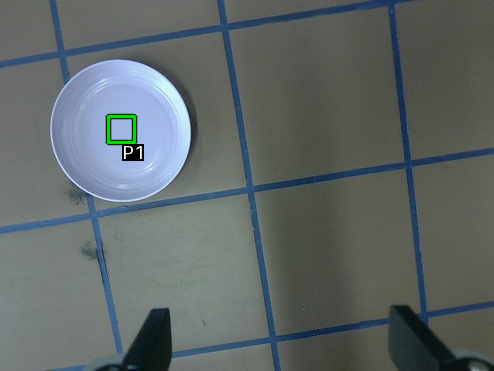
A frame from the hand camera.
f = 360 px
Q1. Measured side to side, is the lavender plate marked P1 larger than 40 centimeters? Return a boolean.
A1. false

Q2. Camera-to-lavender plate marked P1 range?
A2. 52.1 centimeters

